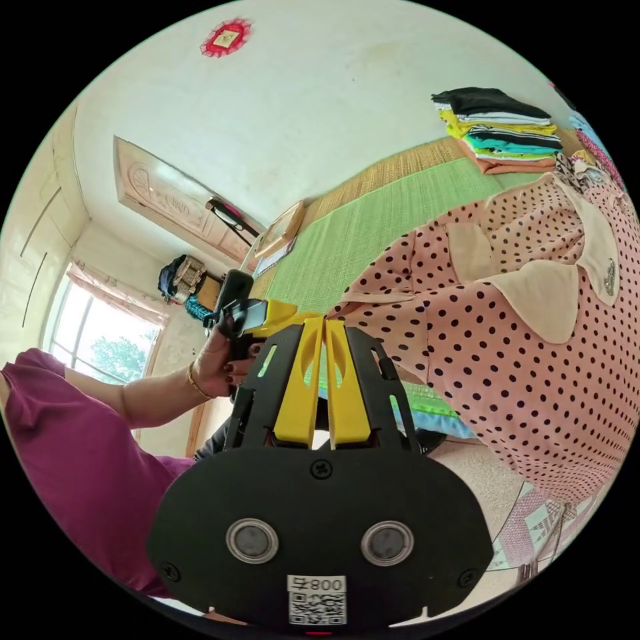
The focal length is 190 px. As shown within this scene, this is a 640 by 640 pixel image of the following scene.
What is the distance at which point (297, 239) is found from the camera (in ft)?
3.179

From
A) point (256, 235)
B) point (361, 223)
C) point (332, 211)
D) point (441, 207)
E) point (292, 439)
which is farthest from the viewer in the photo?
point (256, 235)

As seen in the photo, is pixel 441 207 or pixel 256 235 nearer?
pixel 441 207

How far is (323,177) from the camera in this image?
2.946 feet

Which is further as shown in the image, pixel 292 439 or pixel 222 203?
pixel 222 203

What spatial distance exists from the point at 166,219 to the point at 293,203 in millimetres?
1814

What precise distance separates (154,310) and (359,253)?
3358 millimetres

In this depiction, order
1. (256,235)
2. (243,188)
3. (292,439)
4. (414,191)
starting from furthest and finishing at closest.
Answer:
(256,235)
(243,188)
(414,191)
(292,439)

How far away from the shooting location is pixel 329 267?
641 mm

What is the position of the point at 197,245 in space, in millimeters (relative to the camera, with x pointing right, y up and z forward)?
(-1519, 996, 1917)

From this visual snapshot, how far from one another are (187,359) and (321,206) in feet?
10.358

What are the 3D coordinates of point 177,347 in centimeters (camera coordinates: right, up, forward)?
(-241.6, -36.6, 263.3)

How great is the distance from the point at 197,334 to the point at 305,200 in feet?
9.407

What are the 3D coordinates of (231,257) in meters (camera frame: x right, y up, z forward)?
(-1.144, 0.888, 2.170)

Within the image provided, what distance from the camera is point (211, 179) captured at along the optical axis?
3.308ft

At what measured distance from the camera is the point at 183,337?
2.689 metres

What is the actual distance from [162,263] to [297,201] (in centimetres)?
295.2

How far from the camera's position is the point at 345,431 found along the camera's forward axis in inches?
2.39

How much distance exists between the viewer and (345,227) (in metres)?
0.675

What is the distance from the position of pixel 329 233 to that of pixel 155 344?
337.3cm

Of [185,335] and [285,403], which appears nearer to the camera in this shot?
[285,403]

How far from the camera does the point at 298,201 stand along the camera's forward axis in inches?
43.25

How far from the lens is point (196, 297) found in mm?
2276
